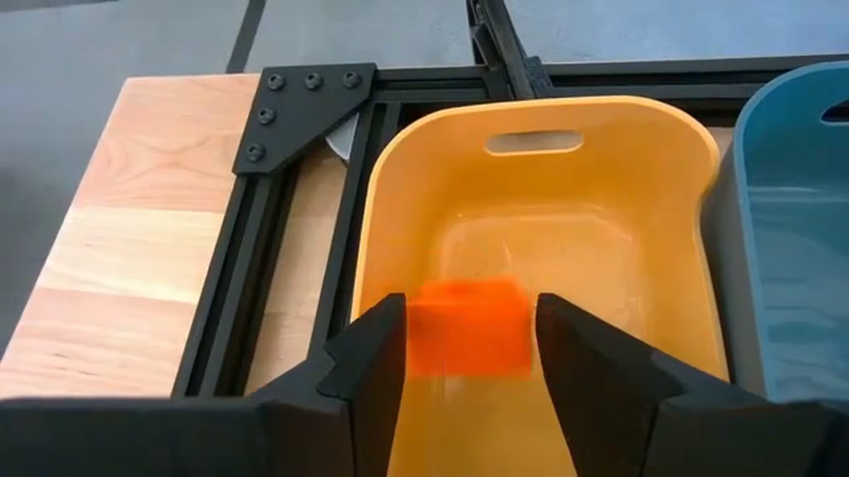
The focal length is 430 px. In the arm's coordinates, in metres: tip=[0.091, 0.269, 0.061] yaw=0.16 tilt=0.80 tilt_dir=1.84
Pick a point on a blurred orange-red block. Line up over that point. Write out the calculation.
Blurred orange-red block: pixel (466, 329)
Spot straight below the gripper: (468, 322)
Gap right in the image ≈ 0.000 m
Gap up in the image ≈ -0.001 m
Image right, in the arm's axes = (cos(yaw), sin(yaw)) = (cos(0.16), sin(0.16)) = (0.987, 0.159)
Image up, in the arm's axes = (-sin(yaw), cos(yaw)) = (-0.159, 0.987)
Move = gap right × image right + gap up × image up = 0.000 × (0.987, 0.159) + (-0.001) × (-0.159, 0.987) = (0.000, -0.001) m
Target = tip + move = (0.091, 0.269) + (0.000, -0.001) = (0.091, 0.268) m
Length of the move = √(0.000² + (-0.001)²) = 0.001 m
Already lined up (within 0.02 m)? 0.001 < 0.02, so yes
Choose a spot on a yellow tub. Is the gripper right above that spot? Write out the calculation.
Yellow tub: pixel (398, 227)
Spot straight below the gripper: (468, 322)
Gap right in the image ≈ -0.024 m
Gap up in the image ≈ 0.043 m
Image right, in the arm's axes = (cos(yaw), sin(yaw)) = (cos(0.16), sin(0.16)) = (0.987, 0.159)
Image up, in the arm's axes = (-sin(yaw), cos(yaw)) = (-0.159, 0.987)
Move = gap right × image right + gap up × image up = -0.024 × (0.987, 0.159) + 0.043 × (-0.159, 0.987) = (-0.031, 0.039) m
Target = tip + move = (0.091, 0.269) + (-0.031, 0.039) = (0.060, 0.308) m
Length of the move = √((-0.031)² + 0.039²) = 0.050 m
Lined up (within 0.02 m)? 0.050 ≥ 0.02, so no
